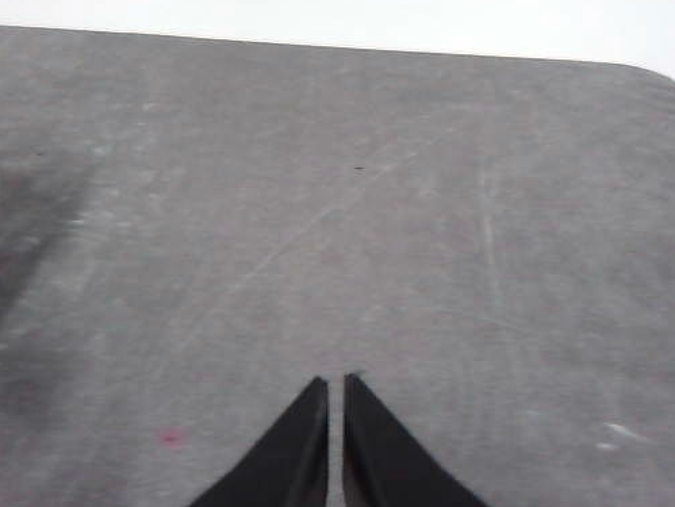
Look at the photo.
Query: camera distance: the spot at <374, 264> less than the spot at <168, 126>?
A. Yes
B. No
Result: A
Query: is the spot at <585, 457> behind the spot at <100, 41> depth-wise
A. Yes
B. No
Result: B
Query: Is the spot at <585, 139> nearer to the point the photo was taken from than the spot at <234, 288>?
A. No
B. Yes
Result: A
